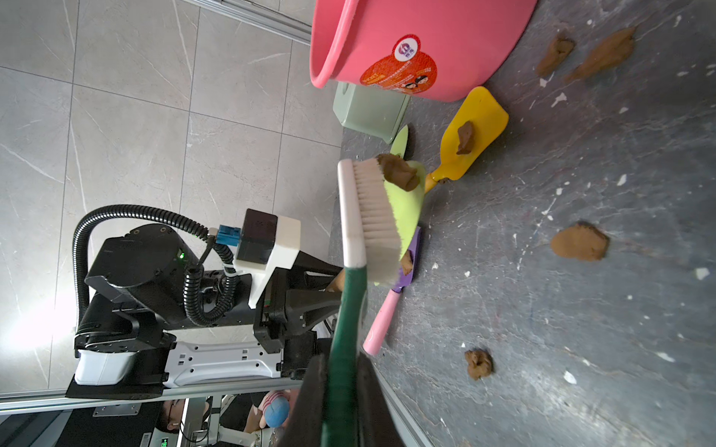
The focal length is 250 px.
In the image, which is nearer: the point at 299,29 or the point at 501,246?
the point at 501,246

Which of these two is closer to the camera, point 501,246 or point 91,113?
point 501,246

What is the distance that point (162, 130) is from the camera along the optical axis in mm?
661

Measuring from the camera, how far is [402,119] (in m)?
0.457

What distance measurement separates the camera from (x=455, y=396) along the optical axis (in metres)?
0.287

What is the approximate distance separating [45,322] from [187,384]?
535 millimetres

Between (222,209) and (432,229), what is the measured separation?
0.621 m

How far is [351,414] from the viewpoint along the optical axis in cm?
6.9

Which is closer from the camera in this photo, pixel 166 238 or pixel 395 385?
pixel 166 238

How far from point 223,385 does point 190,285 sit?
1.101 feet

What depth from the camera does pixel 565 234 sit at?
0.205 metres

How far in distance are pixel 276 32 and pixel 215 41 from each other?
0.569 feet

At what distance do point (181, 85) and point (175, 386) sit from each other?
0.684m

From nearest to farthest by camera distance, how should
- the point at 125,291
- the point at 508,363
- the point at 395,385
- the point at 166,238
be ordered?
1. the point at 125,291
2. the point at 166,238
3. the point at 508,363
4. the point at 395,385

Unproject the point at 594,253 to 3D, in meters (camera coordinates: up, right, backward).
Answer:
(-0.020, 0.165, -0.187)

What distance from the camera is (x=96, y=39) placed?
0.599 meters

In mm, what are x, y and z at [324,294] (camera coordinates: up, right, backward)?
(-68, -36, -262)

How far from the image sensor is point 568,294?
0.662 ft

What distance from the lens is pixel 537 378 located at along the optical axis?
0.215 m

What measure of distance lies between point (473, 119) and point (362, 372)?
0.297 metres

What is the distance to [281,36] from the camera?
750 mm

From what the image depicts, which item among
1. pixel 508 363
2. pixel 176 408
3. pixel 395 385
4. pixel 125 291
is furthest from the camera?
pixel 176 408

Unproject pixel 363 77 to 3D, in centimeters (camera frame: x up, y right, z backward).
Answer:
(14.3, 0.5, -26.8)
